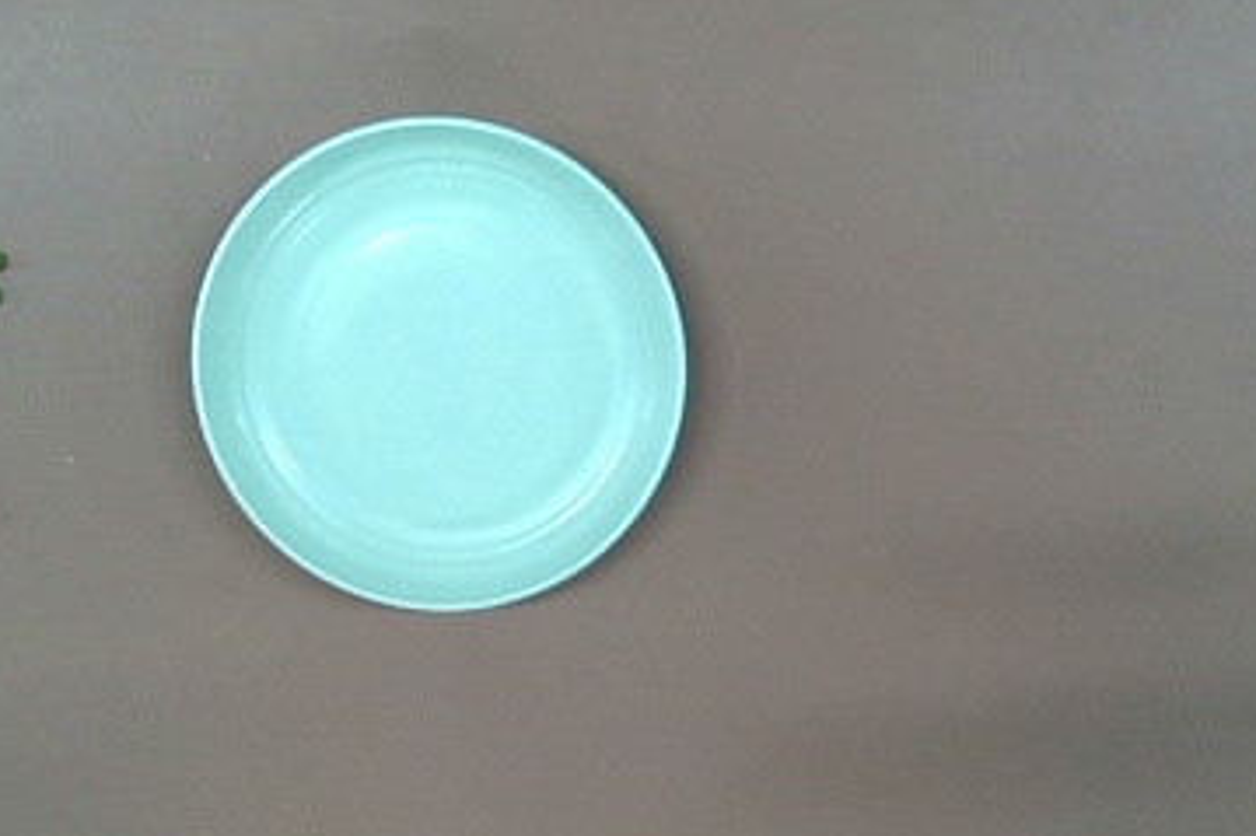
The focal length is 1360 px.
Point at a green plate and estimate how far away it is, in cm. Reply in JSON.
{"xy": [439, 365], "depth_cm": 56.6}
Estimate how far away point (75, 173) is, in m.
0.551
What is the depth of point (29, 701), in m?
0.605
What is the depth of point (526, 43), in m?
0.542
